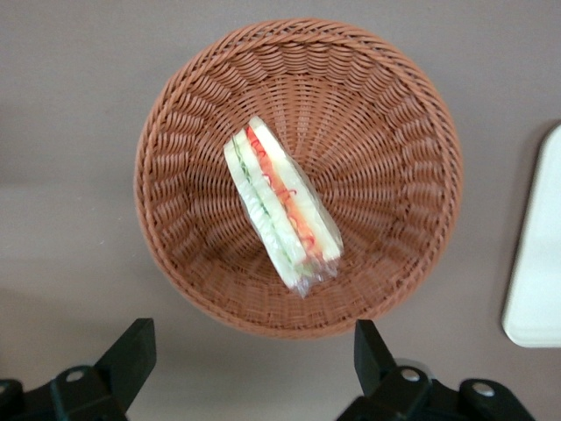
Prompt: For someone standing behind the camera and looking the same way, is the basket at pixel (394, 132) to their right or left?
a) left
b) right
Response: b) right

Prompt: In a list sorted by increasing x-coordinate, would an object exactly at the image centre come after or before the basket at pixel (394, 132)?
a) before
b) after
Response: a) before

